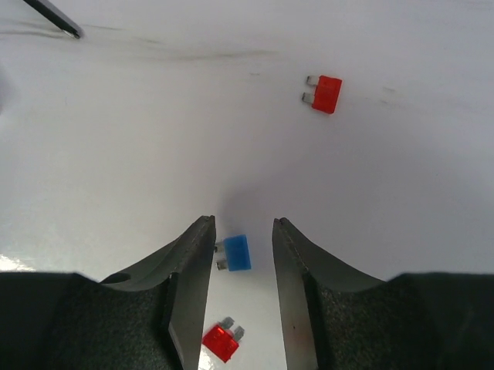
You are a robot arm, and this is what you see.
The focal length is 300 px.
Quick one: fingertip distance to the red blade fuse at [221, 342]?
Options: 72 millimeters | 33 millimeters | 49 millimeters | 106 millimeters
72 millimeters
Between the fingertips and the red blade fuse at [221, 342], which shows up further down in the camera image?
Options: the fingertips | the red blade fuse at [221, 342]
the red blade fuse at [221, 342]
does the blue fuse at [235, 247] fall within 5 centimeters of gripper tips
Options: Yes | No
Yes
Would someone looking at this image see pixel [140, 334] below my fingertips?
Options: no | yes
yes
